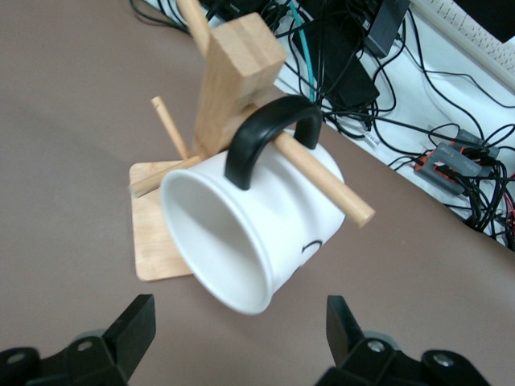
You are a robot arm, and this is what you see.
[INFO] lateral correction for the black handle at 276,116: right: 2 centimeters
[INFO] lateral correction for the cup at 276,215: right: 2 centimeters
